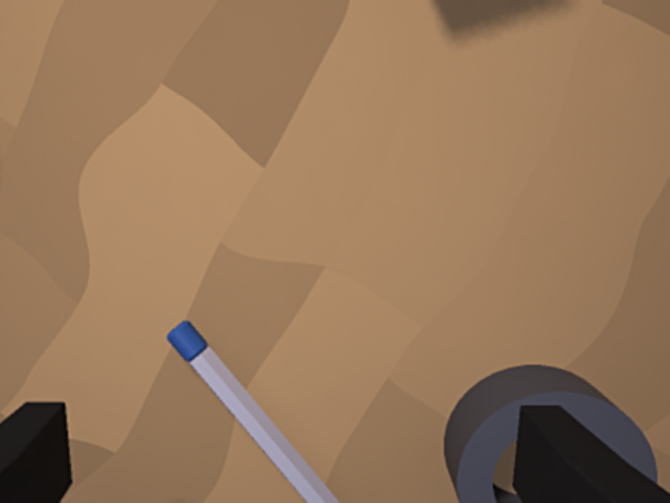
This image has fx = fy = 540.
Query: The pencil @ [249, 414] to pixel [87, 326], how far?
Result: 5.7cm.
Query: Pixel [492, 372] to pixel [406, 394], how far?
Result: 2.5cm.
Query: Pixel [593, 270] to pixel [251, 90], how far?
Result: 10.8cm.
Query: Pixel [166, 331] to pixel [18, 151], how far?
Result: 6.9cm.
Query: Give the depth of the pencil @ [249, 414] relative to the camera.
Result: 15.7cm.
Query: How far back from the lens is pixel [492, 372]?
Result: 16.2cm.
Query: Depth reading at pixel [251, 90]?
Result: 15.0cm.
